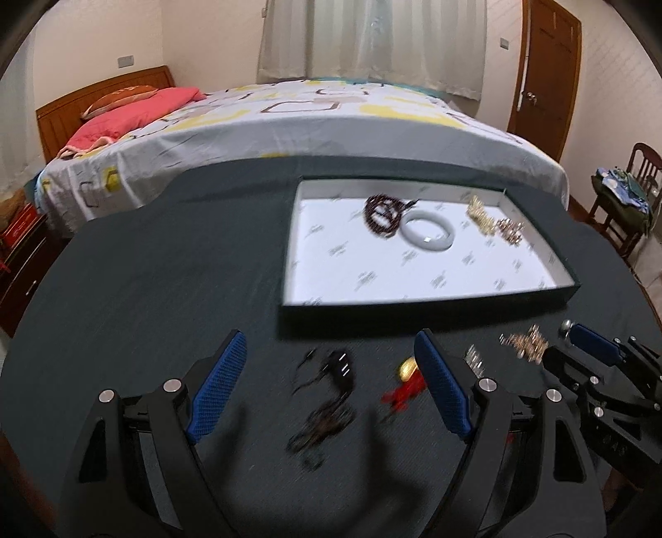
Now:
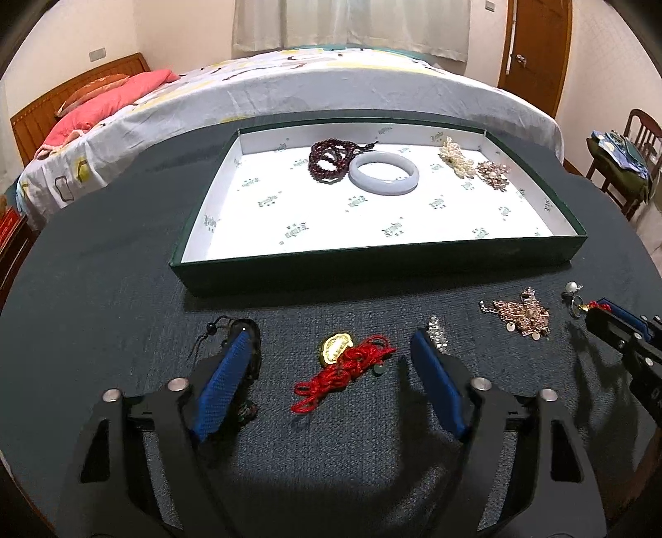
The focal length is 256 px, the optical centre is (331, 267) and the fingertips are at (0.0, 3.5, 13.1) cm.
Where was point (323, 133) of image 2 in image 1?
[373, 187]
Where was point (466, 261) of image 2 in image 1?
[491, 307]
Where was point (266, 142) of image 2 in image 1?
[323, 191]
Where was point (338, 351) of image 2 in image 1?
[410, 372]
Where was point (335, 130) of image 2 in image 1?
[384, 186]
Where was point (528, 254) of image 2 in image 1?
[535, 300]
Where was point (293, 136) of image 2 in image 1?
[348, 188]
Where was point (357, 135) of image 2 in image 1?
[402, 192]
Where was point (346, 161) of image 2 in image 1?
[397, 217]
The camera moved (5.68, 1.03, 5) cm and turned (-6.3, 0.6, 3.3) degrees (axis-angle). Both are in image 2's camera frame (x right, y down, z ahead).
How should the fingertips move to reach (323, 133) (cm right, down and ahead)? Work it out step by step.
In image 1: (373, 187)
Lens distortion: too large to triangulate
Depth by eye ≈ 27.1 cm
Right of the camera ≈ -0.9 cm
Down from the camera ≈ -15.7 cm
Offset = (right, down, depth) − fingertips = (-0.9, -15.7, 27.1) − (0.0, 3.5, 13.1) = (-0.9, -19.2, 14.0) cm
Between the fingers? no
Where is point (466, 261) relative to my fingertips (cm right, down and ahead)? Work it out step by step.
In image 1: (491, 307)
Lens distortion: too large to triangulate
Depth by eye ≈ 14.5 cm
Right of the camera ≈ 8.5 cm
Down from the camera ≈ -0.4 cm
Offset = (right, down, depth) − fingertips = (8.5, -0.4, 14.5) − (0.0, 3.5, 13.1) = (8.5, -3.9, 1.4) cm
Between the fingers? no
